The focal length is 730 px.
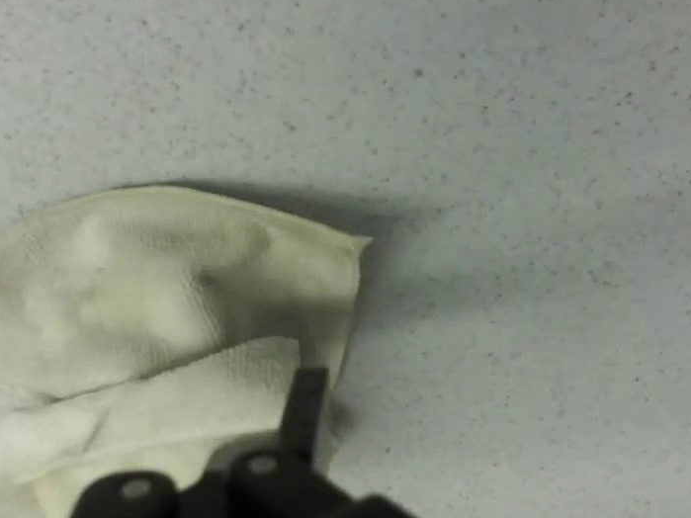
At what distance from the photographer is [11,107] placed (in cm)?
25.9

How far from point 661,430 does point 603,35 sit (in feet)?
0.663

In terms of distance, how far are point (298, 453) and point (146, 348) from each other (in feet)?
0.667

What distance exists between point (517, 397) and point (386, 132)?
5.78 inches

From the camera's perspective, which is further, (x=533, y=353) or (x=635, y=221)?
(x=533, y=353)

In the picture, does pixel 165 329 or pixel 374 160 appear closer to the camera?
pixel 374 160

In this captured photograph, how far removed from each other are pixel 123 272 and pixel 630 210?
0.202 meters

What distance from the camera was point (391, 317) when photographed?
0.309 metres

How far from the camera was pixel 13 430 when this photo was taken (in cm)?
31.8

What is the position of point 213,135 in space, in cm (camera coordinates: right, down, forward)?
(-4.7, -4.4, 26.5)

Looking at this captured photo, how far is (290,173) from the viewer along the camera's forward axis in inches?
10.74

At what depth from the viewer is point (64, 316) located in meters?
0.303

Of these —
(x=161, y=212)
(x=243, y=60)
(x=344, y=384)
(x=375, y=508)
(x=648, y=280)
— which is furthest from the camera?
(x=344, y=384)

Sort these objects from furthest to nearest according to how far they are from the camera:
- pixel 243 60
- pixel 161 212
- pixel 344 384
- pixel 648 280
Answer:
pixel 344 384 → pixel 648 280 → pixel 161 212 → pixel 243 60

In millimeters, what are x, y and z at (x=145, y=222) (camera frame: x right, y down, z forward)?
(-75, -13, 279)

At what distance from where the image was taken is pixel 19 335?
1.007ft

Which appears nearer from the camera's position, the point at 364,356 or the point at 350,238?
the point at 350,238

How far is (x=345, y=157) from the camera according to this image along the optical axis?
0.270 m

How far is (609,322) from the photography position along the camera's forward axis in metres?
0.313

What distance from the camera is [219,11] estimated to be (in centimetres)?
24.3

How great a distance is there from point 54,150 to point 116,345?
87 millimetres

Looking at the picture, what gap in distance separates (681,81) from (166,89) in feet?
0.594

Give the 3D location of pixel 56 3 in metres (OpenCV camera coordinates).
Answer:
(-0.092, -0.081, 0.241)
